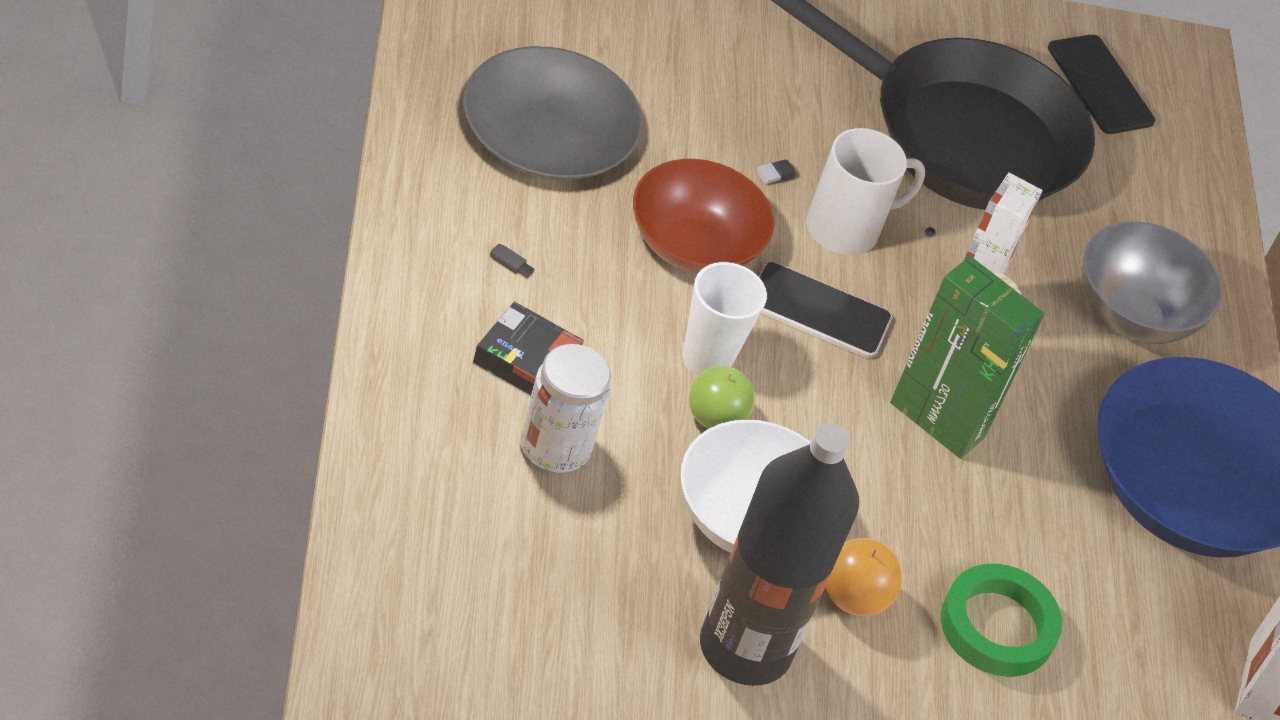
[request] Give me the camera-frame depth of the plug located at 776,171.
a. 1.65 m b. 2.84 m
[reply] b. 2.84 m
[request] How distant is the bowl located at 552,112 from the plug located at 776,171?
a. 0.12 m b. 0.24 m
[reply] b. 0.24 m
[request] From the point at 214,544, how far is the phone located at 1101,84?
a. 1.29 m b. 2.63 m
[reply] a. 1.29 m
